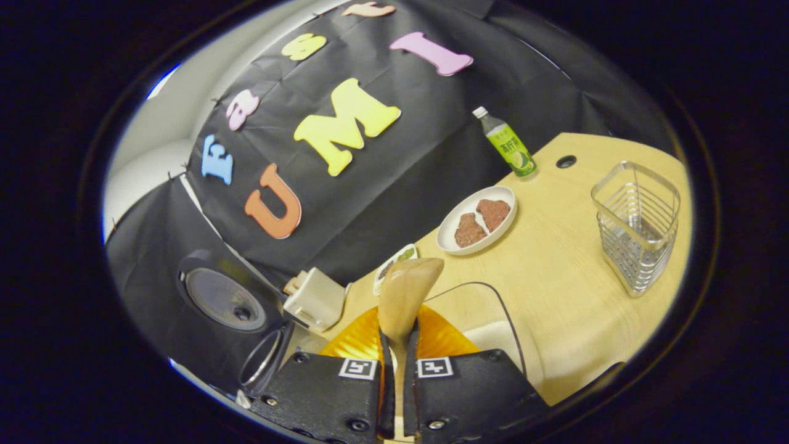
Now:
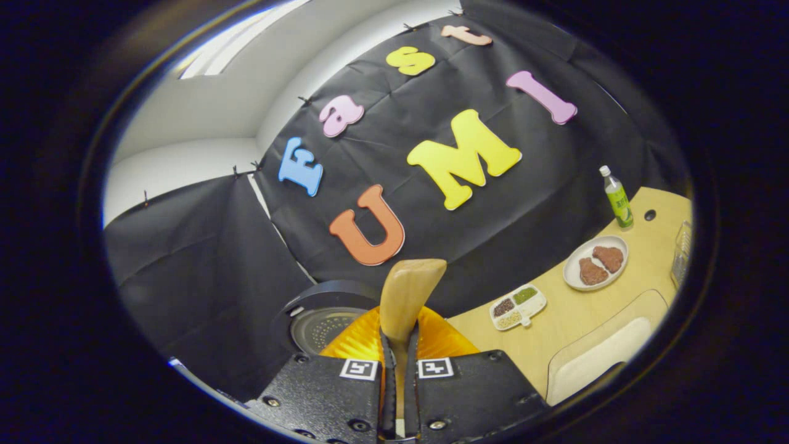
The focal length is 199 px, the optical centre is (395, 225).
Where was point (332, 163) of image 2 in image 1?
[239, 152]
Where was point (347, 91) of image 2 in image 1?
[248, 86]
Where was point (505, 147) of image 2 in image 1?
[382, 107]
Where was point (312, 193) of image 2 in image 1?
[228, 182]
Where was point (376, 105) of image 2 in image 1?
[269, 93]
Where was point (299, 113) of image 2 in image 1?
[212, 113]
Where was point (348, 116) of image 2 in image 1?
[247, 108]
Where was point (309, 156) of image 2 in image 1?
[221, 150]
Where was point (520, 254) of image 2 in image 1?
[410, 212]
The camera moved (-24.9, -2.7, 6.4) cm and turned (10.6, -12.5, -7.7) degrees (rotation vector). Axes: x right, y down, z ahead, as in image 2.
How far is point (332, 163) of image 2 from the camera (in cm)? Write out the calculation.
Match in image 1: (239, 152)
Lens distortion: too large to triangulate
Depth ≈ 82.7 cm
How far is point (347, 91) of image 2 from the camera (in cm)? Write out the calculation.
Match in image 1: (248, 86)
Lens distortion: too large to triangulate
Depth ≈ 73.8 cm
